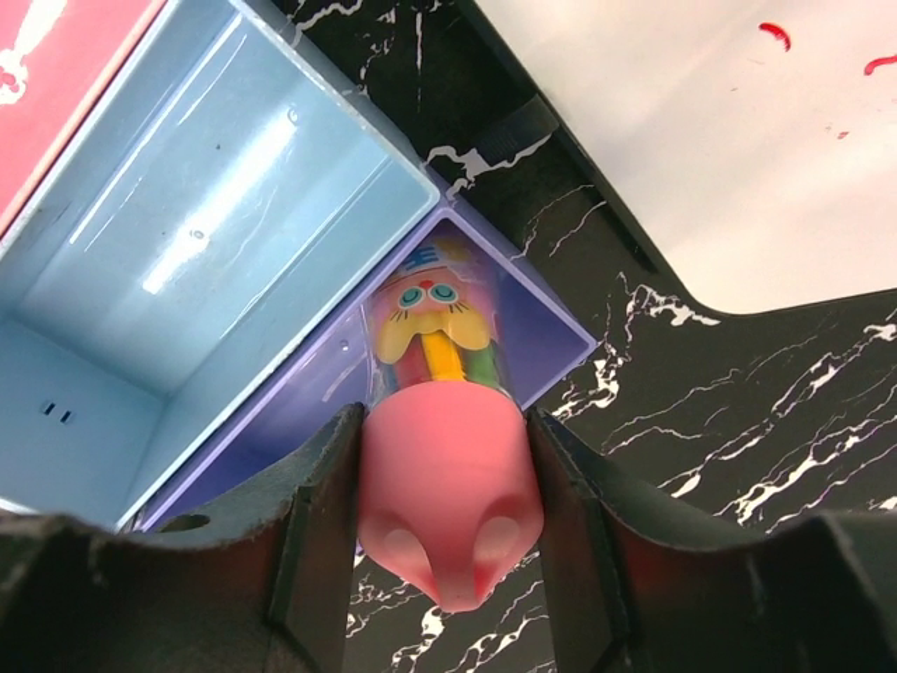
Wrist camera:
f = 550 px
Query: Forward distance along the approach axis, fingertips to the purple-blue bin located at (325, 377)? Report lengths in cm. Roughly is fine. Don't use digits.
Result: Seven centimetres.
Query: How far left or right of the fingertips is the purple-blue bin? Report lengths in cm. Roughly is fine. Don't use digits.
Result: Left: six centimetres.
